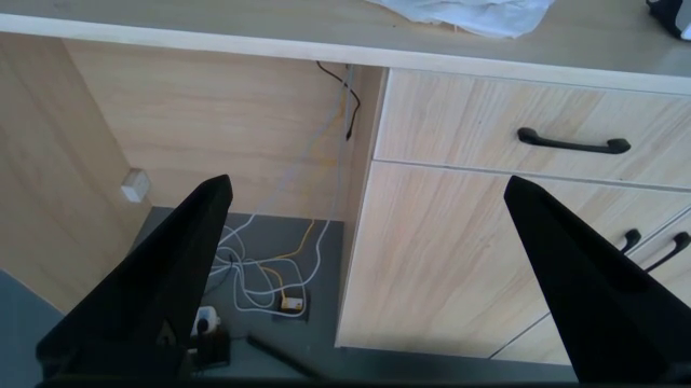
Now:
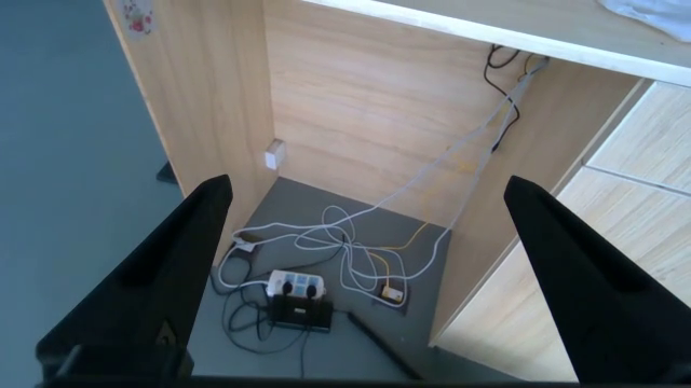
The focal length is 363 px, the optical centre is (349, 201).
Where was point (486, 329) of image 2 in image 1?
[373, 321]
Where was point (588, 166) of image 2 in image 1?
[376, 159]
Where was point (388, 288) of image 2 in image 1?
[286, 299]
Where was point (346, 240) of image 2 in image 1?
[234, 260]
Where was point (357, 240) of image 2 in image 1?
[248, 256]
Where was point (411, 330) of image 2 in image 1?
[316, 336]
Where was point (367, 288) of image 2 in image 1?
[265, 304]
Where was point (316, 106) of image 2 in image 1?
[161, 126]
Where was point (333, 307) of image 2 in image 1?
[229, 336]
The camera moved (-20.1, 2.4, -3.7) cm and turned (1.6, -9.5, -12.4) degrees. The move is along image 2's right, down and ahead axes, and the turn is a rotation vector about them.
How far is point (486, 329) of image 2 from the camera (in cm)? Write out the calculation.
Match in image 1: (373, 321)
Lens distortion: small
Corrected for the turn = (373, 321) rotated by (-1.6, 9.5, 12.4) degrees = (406, 344)
Disparity in x = 406 − 486 = -80 px
Pixels from centre = 406 − 349 = 57 px
Depth = (focal length × move right − pixels from centre × move ahead) / disparity = (363 × (-20.1) − 57 × (-3.7)) / (-80) = (-7296.3 − (-210.9)) / (-80) = -7085.4 / (-80) = 88.6 cm
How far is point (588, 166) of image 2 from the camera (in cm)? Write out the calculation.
Match in image 1: (376, 159)
Lens distortion: small
Corrected for the turn = (376, 159) rotated by (-1.6, 9.5, 12.4) degrees = (445, 182)
Disparity in x = 445 − 588 = -143 px
Pixels from centre = 445 − 349 = 96 px
Depth = (focal length × move right − pixels from centre × move ahead) / disparity = (363 × (-20.1) − 96 × (-3.7)) / (-143) = (-7296.3 − (-355.2)) / (-143) = -6941.1 / (-143) = 48.5 cm
